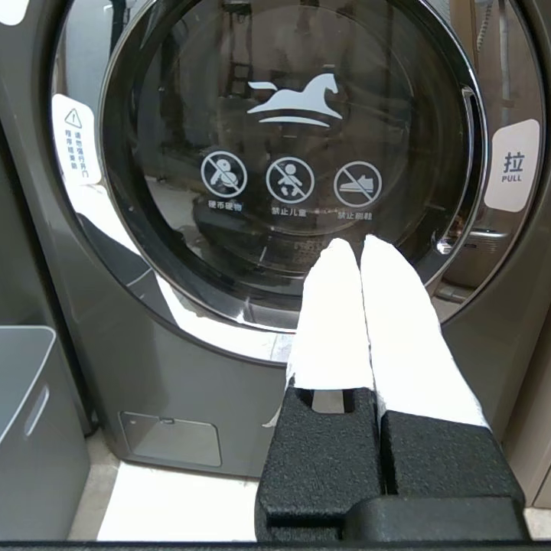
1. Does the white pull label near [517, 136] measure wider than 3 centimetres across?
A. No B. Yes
B
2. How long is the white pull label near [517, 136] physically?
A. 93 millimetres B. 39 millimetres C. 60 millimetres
A
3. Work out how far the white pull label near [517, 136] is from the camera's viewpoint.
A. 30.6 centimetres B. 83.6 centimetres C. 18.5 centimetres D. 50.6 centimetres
D
